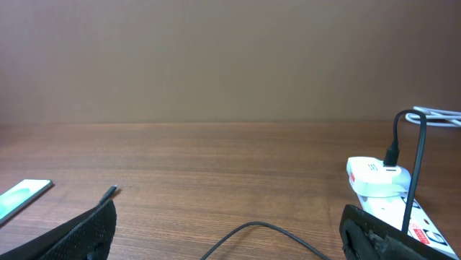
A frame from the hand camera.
(1) How far is it, along the gripper's heading, from the fingertips to the white adapter at pixel (378, 180)? Reply in plain English.
Solution: I'd say 17.7 centimetres.
(2) To get my fingers lined up with the white adapter at pixel (378, 180), which way and how far do I move sideways? Reply in plain English.
Solution: From here, 19.5 centimetres right.
